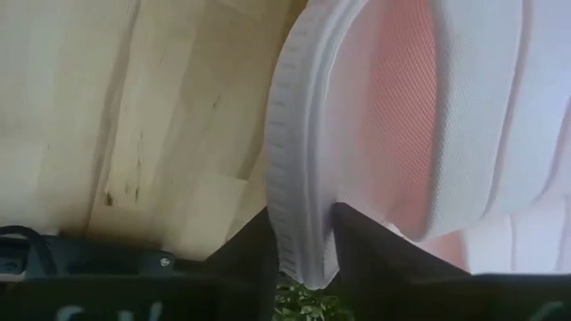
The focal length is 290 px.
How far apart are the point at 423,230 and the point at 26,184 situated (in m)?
0.318

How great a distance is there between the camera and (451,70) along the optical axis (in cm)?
11.8

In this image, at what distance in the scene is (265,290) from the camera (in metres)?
0.070

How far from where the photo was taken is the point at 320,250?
9.0cm

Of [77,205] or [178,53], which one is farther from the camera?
[77,205]

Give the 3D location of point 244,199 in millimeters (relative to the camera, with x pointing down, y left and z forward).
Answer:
(41, 43, 320)

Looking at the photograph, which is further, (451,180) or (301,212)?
(451,180)

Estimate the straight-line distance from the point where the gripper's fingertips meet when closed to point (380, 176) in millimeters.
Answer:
46

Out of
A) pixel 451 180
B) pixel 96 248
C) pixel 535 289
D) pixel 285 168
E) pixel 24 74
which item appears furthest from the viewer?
pixel 96 248

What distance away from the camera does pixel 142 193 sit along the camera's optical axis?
287 mm

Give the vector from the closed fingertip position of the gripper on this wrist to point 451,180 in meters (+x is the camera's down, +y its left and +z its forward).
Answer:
(-0.010, -0.067, 0.024)

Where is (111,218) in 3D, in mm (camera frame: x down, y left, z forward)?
(56, 172, 288)

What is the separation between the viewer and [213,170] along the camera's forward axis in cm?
29.7

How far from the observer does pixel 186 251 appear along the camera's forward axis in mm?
328

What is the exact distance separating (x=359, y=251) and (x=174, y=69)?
0.755 ft

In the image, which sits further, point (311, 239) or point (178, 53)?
point (178, 53)

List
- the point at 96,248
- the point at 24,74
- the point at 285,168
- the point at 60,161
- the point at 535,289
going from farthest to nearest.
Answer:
the point at 96,248 → the point at 60,161 → the point at 24,74 → the point at 285,168 → the point at 535,289

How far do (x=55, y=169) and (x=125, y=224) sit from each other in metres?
0.080

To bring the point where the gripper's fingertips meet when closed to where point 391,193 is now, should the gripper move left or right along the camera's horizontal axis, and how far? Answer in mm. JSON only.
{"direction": "right", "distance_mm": 42}

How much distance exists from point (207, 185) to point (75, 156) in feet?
0.392

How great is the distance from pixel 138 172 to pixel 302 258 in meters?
0.238

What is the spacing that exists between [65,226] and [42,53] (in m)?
0.160

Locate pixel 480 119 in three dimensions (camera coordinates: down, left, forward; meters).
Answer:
(-0.020, -0.092, 0.134)

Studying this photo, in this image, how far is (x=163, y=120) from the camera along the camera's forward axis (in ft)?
0.866

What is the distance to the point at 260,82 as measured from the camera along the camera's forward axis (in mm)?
273

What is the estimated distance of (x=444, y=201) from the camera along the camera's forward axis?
13.5 centimetres

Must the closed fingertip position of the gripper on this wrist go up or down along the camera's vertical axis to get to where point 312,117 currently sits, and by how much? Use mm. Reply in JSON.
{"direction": "up", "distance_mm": 32}
